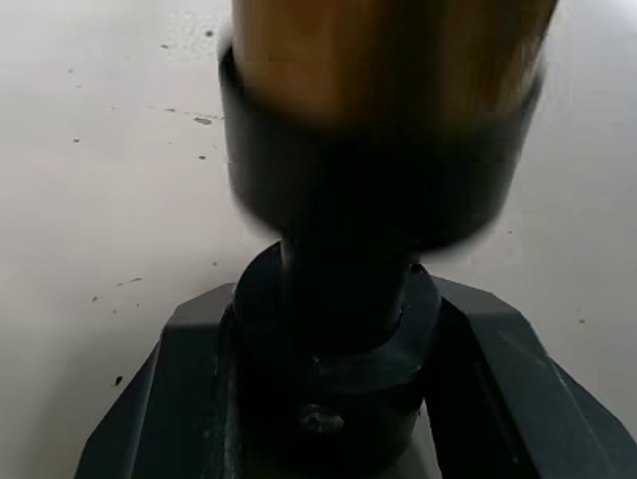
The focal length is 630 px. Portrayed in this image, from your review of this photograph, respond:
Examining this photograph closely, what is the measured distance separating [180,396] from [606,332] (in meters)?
0.085

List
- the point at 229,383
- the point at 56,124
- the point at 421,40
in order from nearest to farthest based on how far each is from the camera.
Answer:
the point at 421,40
the point at 229,383
the point at 56,124

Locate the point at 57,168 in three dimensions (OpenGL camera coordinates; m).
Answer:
(-0.058, 0.016, -0.136)

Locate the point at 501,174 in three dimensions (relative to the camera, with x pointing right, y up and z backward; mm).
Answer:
(18, 6, -61)

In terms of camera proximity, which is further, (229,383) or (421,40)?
(229,383)

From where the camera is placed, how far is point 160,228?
12.5 centimetres

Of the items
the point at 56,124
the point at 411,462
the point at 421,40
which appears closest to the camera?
the point at 421,40

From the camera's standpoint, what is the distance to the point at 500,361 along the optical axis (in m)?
0.070

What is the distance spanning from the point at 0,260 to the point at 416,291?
0.081 meters

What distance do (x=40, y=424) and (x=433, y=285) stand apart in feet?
0.208

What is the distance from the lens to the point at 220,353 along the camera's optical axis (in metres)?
0.072

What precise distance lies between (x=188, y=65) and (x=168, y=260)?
0.245 feet

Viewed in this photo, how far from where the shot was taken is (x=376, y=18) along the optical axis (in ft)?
0.162

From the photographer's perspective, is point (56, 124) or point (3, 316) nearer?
point (3, 316)

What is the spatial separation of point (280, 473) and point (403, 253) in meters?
0.044

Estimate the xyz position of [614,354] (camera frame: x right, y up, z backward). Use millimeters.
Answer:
(52, -20, -113)

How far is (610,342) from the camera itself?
115 millimetres

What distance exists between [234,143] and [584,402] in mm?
46

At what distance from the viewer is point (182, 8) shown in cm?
19.5

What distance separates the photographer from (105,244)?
120mm

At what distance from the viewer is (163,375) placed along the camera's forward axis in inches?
2.67

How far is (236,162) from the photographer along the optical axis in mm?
63
